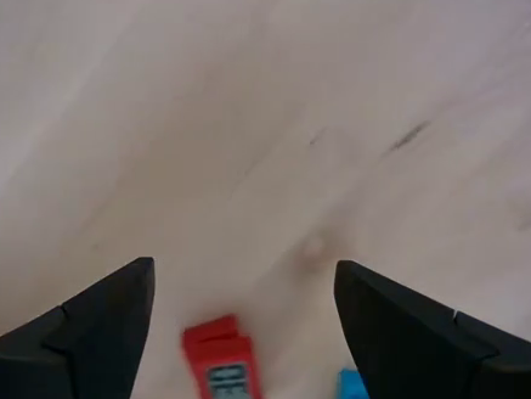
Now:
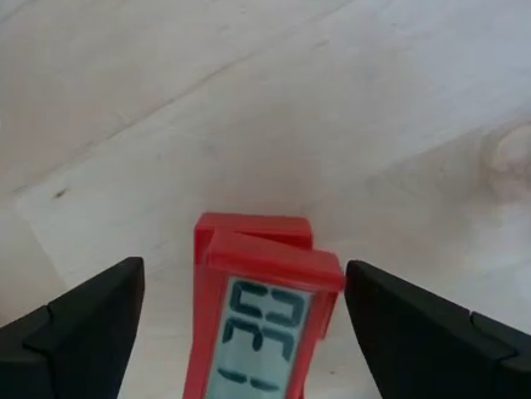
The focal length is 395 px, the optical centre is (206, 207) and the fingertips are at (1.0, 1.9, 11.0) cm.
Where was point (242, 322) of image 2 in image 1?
[218, 385]
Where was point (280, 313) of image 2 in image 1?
[233, 374]
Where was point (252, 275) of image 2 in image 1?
[215, 362]
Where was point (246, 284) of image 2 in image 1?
[213, 368]
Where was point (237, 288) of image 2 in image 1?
[210, 372]
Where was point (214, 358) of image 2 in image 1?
out of view
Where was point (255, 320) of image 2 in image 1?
[223, 382]
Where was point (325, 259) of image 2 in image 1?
[245, 341]
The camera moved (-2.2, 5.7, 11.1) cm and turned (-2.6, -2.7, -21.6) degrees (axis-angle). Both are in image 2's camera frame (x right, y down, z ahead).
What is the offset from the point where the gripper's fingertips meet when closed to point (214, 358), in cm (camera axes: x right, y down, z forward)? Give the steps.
In image 1: out of view, so can't triangulate
Depth by eye ~ 10.4 cm
Right of the camera = (x - centre x) * depth / focal length = (214 - 206) * 10.4 / 395 = 0.2 cm
Down from the camera = (y - centre y) * depth / focal length = (358 - 207) * 10.4 / 395 = 4.0 cm
Offset = (right, down, depth) - fingertips = (0.2, 4.0, 10.4) - (1.0, 1.9, 11.0) = (-0.8, 2.1, -0.6) cm
Between the fingers? maybe
